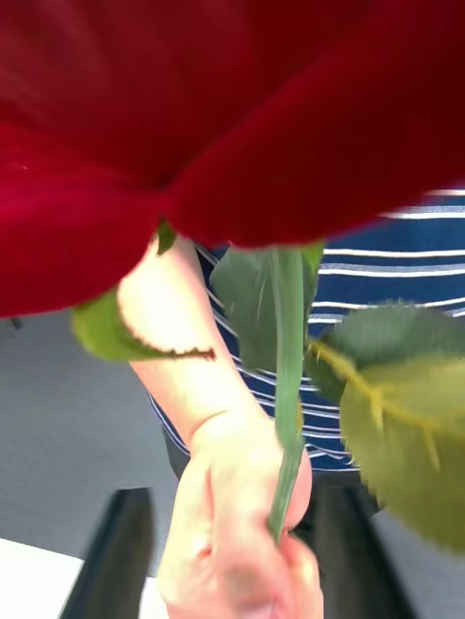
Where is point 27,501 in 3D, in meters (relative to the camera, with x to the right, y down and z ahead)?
(-0.657, 0.628, 1.238)

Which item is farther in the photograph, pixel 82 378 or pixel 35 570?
pixel 82 378

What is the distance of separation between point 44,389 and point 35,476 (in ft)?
1.295

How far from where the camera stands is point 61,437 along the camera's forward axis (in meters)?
1.412

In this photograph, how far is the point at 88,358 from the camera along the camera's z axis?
171.8 centimetres

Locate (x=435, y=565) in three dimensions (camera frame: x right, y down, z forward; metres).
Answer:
(0.583, 0.716, 1.057)

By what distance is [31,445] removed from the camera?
1391 millimetres

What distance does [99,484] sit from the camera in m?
1.270

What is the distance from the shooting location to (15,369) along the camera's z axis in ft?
5.528

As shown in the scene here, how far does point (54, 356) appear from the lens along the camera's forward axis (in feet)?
5.711

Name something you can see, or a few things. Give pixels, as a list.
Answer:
- red flower (224,117)

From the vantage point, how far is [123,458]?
1335 millimetres

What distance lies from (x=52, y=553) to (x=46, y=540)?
88.1 cm

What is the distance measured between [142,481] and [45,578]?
887 mm

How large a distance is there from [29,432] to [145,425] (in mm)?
445

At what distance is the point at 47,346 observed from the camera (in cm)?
178.9
